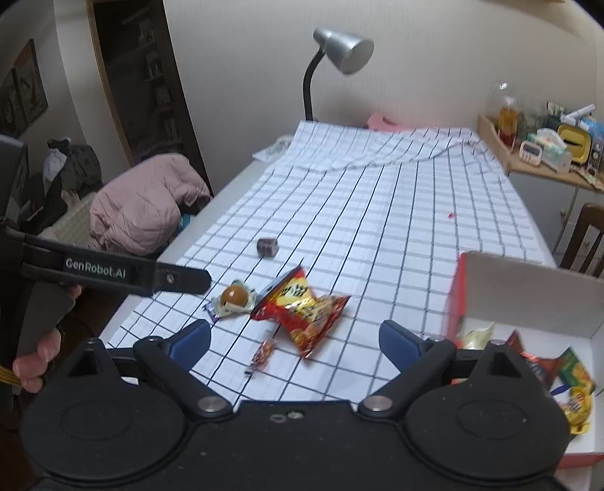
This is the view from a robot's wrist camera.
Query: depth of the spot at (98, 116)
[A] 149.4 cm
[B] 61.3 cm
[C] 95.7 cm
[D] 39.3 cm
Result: A
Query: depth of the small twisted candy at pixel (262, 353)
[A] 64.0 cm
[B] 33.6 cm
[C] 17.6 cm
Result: B
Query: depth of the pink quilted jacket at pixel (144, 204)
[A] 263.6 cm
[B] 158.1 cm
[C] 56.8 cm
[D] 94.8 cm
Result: D
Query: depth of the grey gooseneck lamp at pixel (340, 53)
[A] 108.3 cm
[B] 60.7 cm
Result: B
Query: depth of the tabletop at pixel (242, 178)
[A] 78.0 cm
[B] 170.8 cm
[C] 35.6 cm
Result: A
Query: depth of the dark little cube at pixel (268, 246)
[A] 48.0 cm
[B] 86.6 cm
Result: A
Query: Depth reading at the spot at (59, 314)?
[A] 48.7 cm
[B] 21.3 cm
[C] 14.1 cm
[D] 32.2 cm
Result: C
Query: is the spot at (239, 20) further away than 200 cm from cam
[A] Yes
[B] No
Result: B
